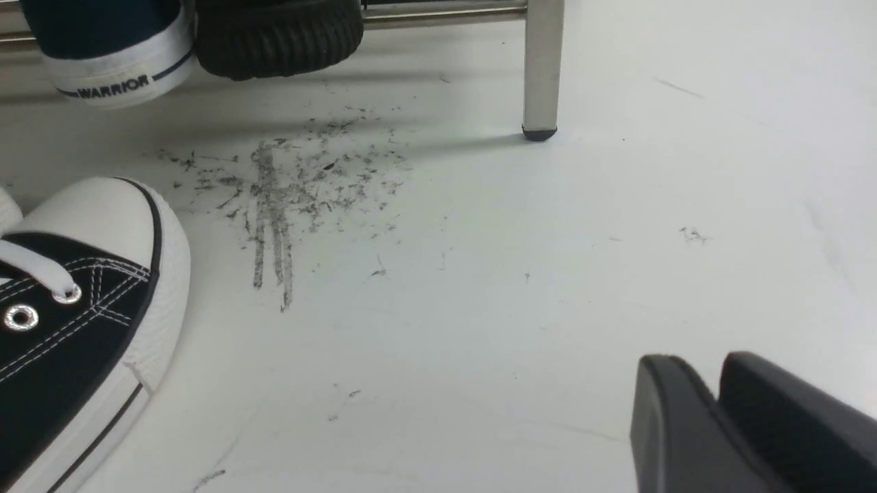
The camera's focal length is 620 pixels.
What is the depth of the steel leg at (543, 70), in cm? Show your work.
Real size ≈ 2.0 cm
Edge pixels: (525, 69), (559, 71)
Apparent size = √((559 − 525)² + (71 − 69)²) = 34 px
Depth = focal length × real size / apparent size = 620 × 2.0 / 34 = 36.5 cm
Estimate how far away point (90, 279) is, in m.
0.249
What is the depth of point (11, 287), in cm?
23.2
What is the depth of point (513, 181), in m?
0.362
